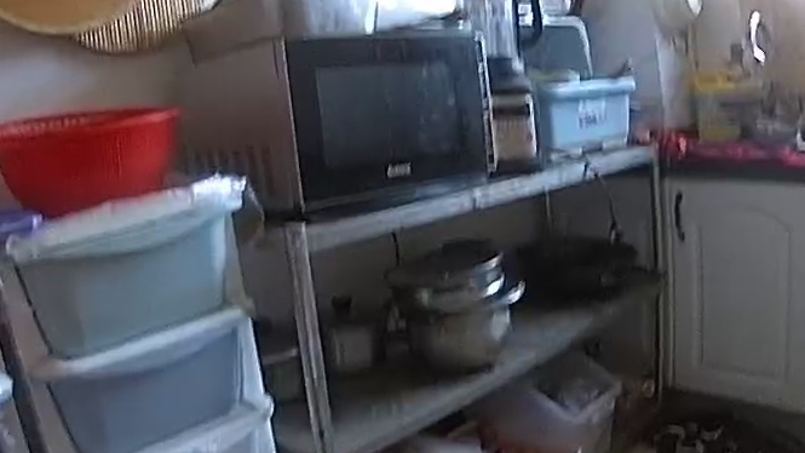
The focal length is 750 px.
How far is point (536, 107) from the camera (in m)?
1.442
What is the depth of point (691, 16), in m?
1.886
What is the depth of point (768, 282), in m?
1.612
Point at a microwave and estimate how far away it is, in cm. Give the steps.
Location: (334, 124)
Opposite edges: (327, 36), (343, 211)
Apparent size = √((343 − 327)² + (211 − 36)²) = 176 px
Actual size ≈ 26.7 cm
Distance = focal length × actual size ÷ apparent size = 750 × 26.7 ÷ 176 = 113.8 cm
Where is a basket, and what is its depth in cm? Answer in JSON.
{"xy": [92, 156], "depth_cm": 91.2}
